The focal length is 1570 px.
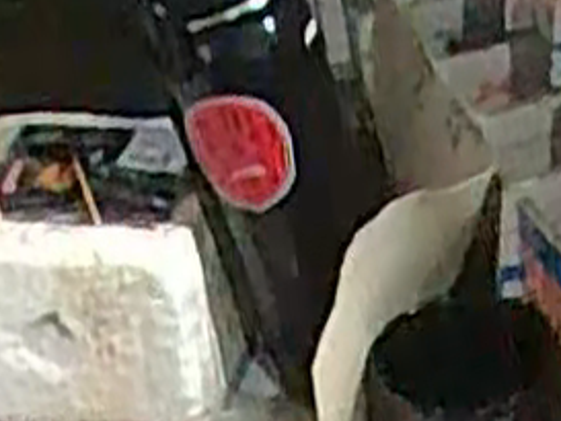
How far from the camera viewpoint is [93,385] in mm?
809

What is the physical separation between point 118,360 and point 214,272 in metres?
0.07

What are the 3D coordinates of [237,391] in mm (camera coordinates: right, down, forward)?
(-23, 97, 847)

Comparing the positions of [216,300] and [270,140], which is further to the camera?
[216,300]

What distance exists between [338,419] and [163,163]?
191 millimetres

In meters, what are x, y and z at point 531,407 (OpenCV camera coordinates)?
(0.118, 0.093, 0.728)

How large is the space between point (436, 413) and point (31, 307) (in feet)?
0.69

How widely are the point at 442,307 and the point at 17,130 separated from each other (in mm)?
282

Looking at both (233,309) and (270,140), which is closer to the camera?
(270,140)

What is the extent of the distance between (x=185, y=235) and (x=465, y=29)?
7.81 inches

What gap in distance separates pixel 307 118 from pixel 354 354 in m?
0.15

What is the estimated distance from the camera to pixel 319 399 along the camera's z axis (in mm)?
676

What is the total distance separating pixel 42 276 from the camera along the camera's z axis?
77.4 centimetres

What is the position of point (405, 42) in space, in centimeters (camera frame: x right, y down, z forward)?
(6.3, -8.5, 79.5)

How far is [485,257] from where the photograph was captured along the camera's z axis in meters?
0.72

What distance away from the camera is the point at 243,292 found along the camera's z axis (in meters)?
0.81

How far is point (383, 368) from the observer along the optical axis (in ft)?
2.40

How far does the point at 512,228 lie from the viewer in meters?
0.70

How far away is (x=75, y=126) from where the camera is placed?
34.16 inches

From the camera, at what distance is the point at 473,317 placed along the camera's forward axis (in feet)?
2.42
